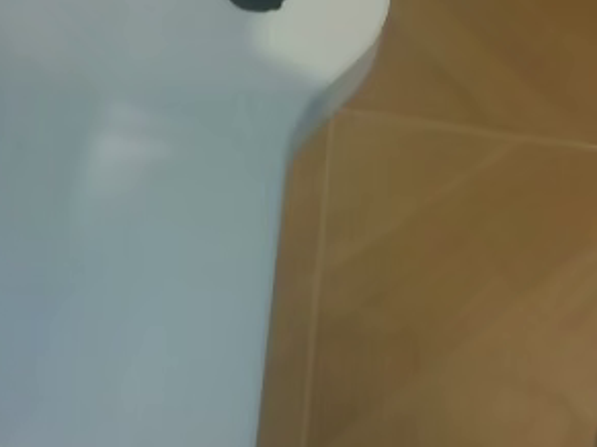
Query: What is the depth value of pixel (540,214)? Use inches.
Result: It's 48.2 in away.
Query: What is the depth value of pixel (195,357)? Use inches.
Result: It's 9.5 in away.
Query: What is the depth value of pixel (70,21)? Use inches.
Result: It's 10.6 in away.
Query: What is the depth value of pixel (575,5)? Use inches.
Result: It's 53.1 in away.
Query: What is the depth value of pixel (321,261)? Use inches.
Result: It's 46.3 in away.
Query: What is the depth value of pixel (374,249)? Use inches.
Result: It's 46.7 in away.
